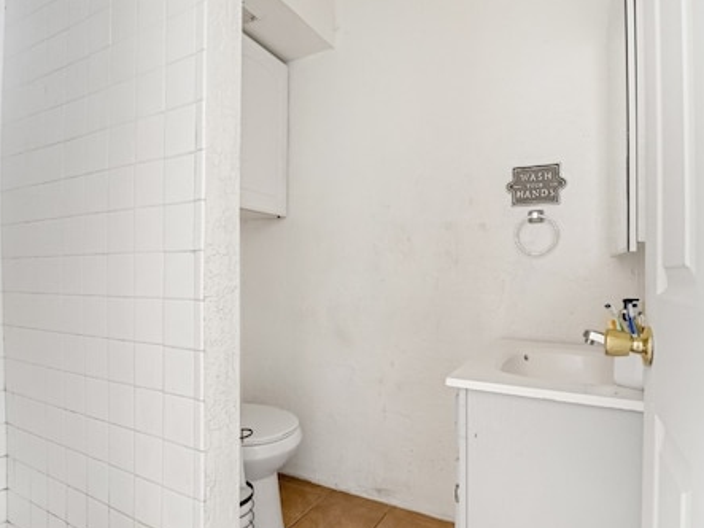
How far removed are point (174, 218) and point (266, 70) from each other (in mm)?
1399

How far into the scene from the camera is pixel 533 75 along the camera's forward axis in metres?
1.65

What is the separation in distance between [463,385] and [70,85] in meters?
1.40

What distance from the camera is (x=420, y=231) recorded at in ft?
6.10

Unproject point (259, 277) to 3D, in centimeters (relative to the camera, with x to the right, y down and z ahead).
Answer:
(-52, 8, 229)

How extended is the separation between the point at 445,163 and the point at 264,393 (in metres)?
1.57

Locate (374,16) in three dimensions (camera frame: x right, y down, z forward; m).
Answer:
(0.11, -1.20, 1.99)

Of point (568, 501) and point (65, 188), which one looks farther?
point (65, 188)

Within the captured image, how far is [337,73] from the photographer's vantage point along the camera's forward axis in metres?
2.08

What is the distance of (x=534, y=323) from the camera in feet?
5.29

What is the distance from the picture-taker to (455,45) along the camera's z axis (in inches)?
71.0

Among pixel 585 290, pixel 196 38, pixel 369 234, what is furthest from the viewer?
pixel 369 234

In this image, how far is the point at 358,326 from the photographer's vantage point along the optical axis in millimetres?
1992

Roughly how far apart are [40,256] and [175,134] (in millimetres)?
707

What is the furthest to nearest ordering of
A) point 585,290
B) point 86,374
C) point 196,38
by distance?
point 585,290 > point 86,374 > point 196,38

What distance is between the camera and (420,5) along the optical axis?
1.88m

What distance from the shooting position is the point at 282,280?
221cm

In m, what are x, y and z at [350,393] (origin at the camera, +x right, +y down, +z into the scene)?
(0.00, 0.66, 2.00)

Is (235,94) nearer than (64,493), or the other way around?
(235,94)

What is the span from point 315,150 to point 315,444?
1547 mm

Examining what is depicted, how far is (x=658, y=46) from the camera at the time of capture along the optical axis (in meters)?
0.59

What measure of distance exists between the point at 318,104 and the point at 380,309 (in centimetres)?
111

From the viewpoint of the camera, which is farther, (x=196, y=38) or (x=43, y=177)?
(x=43, y=177)
